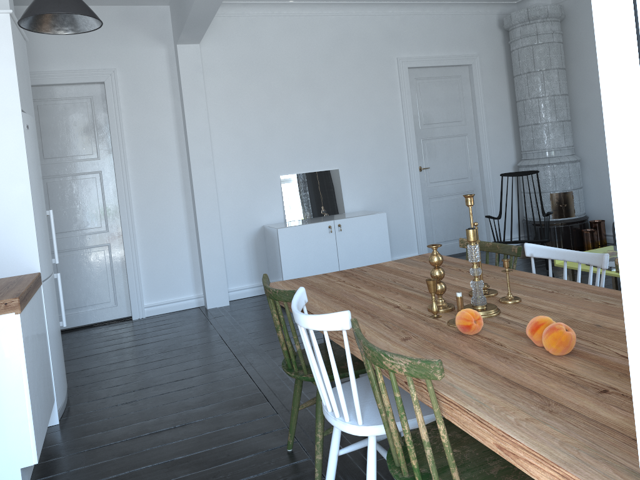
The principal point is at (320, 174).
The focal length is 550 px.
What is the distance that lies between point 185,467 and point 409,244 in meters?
4.39

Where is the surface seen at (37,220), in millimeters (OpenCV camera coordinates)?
(-1643, 267, 3197)

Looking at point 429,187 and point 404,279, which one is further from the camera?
point 429,187

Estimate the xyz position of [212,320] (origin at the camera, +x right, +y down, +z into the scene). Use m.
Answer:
(-0.98, 1.34, 5.03)

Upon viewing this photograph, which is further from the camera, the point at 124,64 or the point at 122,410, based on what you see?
the point at 124,64

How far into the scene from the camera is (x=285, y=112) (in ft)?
19.8

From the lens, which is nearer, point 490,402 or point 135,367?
point 490,402

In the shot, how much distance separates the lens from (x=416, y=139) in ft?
21.9

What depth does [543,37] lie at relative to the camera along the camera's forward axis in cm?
656

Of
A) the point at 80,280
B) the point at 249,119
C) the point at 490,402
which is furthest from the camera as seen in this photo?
the point at 249,119

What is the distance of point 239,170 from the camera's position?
584cm

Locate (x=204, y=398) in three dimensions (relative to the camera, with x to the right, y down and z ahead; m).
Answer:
(-0.69, 1.34, 3.28)

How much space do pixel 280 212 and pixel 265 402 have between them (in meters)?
3.00

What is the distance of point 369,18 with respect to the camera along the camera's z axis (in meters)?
6.43

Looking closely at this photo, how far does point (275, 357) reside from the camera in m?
3.85

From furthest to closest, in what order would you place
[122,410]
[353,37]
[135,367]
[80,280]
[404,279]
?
[353,37] → [80,280] → [135,367] → [122,410] → [404,279]

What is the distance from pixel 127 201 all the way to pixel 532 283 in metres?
4.18

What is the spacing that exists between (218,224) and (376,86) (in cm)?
245

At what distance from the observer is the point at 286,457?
251cm

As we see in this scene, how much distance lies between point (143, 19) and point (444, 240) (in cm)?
426

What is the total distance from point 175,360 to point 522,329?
2.97 m

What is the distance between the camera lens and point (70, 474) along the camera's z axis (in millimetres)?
2572

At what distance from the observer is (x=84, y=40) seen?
210 inches
